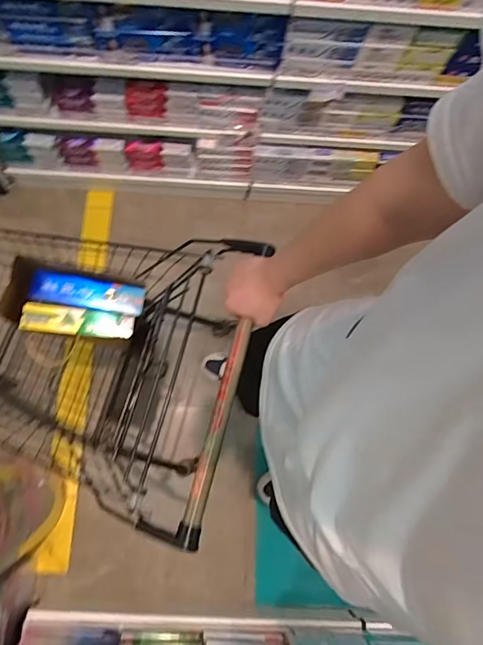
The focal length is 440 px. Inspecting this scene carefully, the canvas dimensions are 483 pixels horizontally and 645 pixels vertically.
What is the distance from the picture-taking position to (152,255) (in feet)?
2.705

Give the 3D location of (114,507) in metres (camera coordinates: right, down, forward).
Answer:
(-0.190, 0.269, 0.676)

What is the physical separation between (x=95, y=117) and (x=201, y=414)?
3.335ft

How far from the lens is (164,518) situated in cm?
132.8

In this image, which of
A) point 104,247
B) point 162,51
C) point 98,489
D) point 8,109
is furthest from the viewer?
point 8,109

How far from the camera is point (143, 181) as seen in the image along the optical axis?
5.014 ft

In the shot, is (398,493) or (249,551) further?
(249,551)

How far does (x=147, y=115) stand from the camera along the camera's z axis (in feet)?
4.175

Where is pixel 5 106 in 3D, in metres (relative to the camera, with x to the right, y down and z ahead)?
(-0.731, -0.668, 1.233)

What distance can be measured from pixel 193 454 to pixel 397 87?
4.146ft

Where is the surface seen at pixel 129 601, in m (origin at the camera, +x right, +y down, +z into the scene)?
(-0.318, 0.767, 1.311)

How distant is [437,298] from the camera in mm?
303

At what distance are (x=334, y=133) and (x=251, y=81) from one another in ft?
1.178

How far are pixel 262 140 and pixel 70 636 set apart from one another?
145.1 centimetres

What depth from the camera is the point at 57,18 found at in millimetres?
959

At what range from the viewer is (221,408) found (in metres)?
0.661

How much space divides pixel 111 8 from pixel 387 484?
1108 mm

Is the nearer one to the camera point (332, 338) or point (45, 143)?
point (332, 338)

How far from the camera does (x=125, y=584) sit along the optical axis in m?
1.321

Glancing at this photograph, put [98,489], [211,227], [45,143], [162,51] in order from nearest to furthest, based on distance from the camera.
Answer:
[98,489], [162,51], [45,143], [211,227]

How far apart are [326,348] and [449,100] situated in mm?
309

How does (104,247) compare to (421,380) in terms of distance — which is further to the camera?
(104,247)

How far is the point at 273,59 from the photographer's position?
3.535 feet
